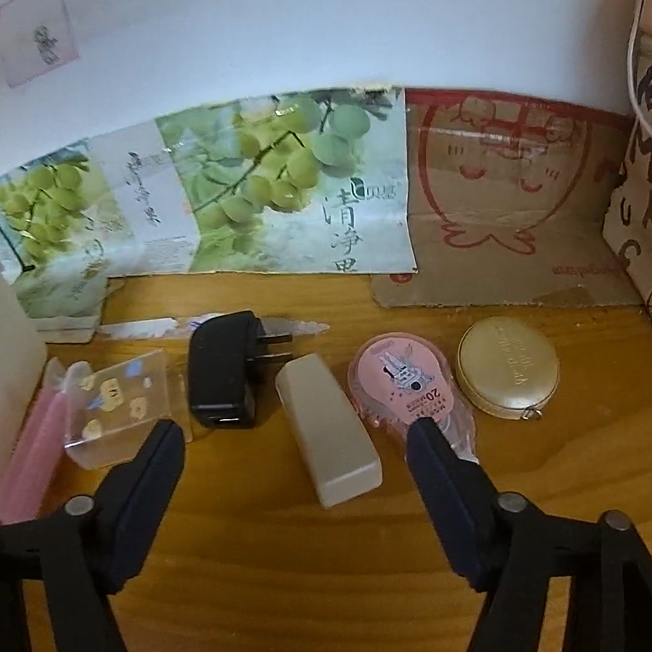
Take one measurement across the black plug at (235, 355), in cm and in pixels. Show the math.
True span ≈ 5.9 cm
Edge pixels: (199, 421), (257, 317)
Span in the image = √((257 − 199)² + (421 − 317)²) = 119 px
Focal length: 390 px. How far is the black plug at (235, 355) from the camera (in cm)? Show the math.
Distance from the camera = focal length × true span ÷ span in the image = 390 × 5.9 ÷ 119 = 19.3 cm
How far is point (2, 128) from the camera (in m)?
0.222
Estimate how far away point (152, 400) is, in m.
0.168
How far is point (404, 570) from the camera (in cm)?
12.7
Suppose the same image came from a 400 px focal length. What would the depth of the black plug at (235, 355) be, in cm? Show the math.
Distance from the camera = focal length × true span ÷ span in the image = 400 × 5.9 ÷ 119 = 19.8 cm
